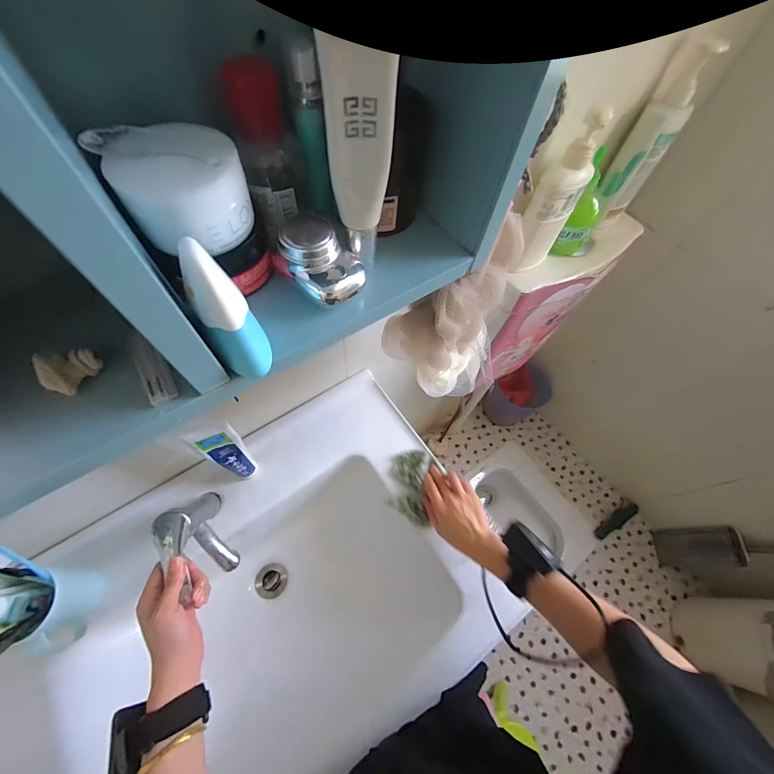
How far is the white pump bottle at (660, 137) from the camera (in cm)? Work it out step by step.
Endpoints: (717, 39), (600, 221)
Real size ≈ 37.2 cm
Size in pixels = √((717 - 600)² + (221 - 39)²) = 216 px
Focal length ≈ 340 px
Depth = focal length × real size / size in pixels = 340 × 37.2 / 216 = 58.6 cm
